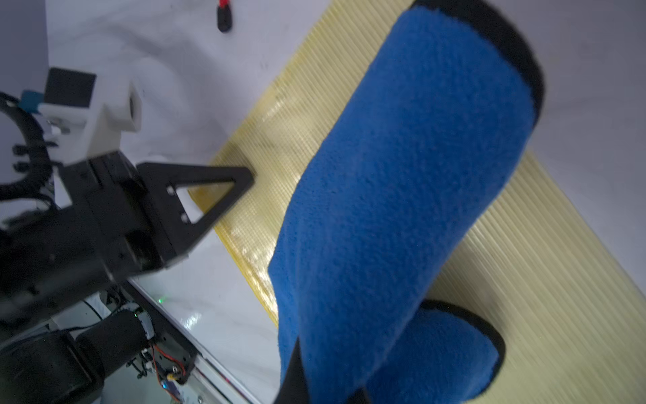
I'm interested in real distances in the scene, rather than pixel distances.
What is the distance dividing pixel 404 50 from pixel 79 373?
0.41 m

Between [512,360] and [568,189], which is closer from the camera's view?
[568,189]

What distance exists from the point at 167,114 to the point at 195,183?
104 mm

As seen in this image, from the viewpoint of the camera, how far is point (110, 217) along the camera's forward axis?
0.437 ft

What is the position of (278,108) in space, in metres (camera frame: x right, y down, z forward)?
(-0.034, -0.070, 0.186)

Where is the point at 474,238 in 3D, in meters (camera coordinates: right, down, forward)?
(0.103, 0.024, 0.151)

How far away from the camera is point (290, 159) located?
0.19 metres

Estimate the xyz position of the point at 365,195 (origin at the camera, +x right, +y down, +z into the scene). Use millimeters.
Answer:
(15, -2, 75)

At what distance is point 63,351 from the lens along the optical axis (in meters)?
0.25

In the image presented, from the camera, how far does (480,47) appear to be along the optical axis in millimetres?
68

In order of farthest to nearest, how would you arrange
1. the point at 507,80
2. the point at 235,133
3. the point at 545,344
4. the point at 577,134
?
the point at 235,133, the point at 545,344, the point at 577,134, the point at 507,80

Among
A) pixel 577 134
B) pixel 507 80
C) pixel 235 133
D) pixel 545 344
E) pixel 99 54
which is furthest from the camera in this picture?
pixel 99 54

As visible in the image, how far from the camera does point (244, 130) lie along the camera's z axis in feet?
0.66

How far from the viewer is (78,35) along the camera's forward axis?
0.887ft

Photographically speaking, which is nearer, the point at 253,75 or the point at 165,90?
the point at 253,75

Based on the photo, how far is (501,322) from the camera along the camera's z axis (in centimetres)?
15.4

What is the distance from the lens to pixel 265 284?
232 millimetres

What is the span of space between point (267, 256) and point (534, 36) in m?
0.24

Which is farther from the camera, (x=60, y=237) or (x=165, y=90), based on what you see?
(x=165, y=90)

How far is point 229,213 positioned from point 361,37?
0.18m

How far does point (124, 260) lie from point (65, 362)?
0.25 metres

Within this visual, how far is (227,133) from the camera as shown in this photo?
0.21 meters

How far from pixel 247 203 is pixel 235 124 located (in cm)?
6.9
